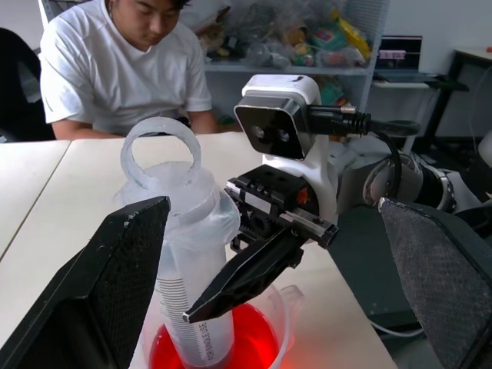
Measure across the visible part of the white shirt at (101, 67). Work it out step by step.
Actual size ≈ 45.1 cm
Edge pixels: (41, 67), (203, 67)
Apparent size = 203 - 41 = 162 px
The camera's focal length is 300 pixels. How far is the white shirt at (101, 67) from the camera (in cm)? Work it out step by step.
Depth = focal length * actual size / apparent size = 300 * 45.1 / 162 = 83.5 cm
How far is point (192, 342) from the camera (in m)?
0.187
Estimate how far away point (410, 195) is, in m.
0.275
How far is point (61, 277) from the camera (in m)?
0.061
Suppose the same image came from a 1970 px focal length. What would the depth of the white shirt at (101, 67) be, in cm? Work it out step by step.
Depth = focal length * actual size / apparent size = 1970 * 45.1 / 162 = 548.4 cm
